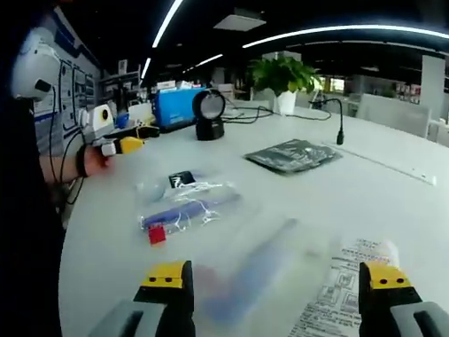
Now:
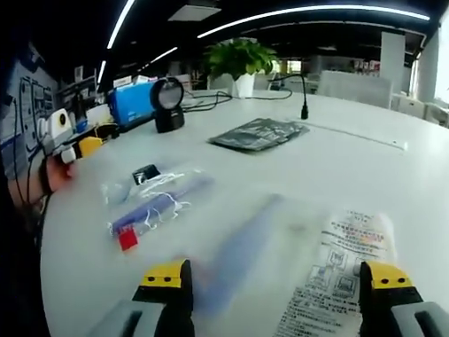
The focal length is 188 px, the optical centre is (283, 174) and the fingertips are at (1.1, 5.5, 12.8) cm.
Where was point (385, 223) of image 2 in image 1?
[390, 248]
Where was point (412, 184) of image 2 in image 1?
[431, 221]
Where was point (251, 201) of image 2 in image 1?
[276, 221]
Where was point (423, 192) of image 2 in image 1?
[441, 229]
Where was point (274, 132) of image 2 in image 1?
[308, 156]
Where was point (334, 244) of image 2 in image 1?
[343, 267]
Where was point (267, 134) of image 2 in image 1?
[301, 157]
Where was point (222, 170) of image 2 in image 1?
[254, 188]
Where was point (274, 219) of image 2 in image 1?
[294, 240]
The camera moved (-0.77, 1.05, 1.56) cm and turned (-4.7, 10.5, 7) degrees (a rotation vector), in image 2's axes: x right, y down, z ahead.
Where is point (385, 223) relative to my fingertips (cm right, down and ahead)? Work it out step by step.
In image 1: (390, 248)
Lens distortion: too large to triangulate
Depth ≈ 15.7 cm
Right of the camera ≈ 9.8 cm
Down from the camera ≈ 4.7 cm
Offset = (right, down, depth) - fingertips = (9.8, 4.7, 15.7) - (1.1, 5.5, 12.8) = (8.7, -0.8, 2.9) cm
Between the fingers? no
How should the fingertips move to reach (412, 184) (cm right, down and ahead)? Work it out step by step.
In image 1: (431, 221)
Lens distortion: too large to triangulate
Depth ≈ 21.5 cm
Right of the camera ≈ 17.8 cm
Down from the camera ≈ 1.5 cm
Offset = (right, down, depth) - fingertips = (17.8, 1.5, 21.5) - (1.1, 5.5, 12.8) = (16.7, -4.0, 8.7) cm
Between the fingers? no
